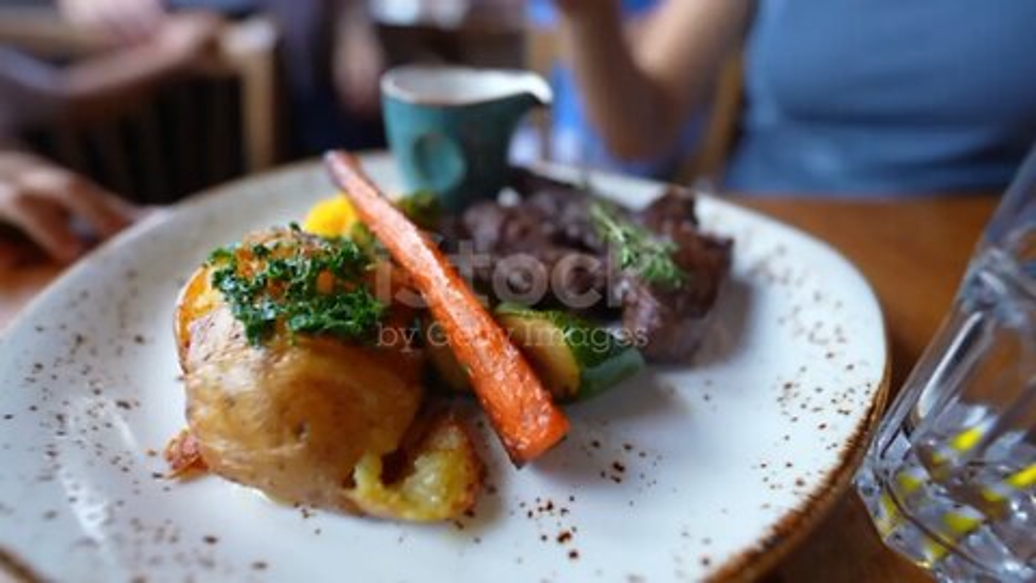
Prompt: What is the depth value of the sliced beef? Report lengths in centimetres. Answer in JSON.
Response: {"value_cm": 47.0}

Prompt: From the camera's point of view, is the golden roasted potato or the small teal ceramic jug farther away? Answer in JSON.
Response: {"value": "small teal ceramic jug"}

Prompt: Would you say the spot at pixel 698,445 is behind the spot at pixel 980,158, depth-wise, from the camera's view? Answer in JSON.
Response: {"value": false}

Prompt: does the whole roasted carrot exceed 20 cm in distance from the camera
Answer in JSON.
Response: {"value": true}

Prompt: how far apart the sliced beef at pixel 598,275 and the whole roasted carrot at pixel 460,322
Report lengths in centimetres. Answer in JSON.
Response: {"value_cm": 7.6}

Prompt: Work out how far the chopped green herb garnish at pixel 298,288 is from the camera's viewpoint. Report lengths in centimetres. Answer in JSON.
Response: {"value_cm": 39.9}

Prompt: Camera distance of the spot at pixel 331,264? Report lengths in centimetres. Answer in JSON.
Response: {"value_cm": 41.0}

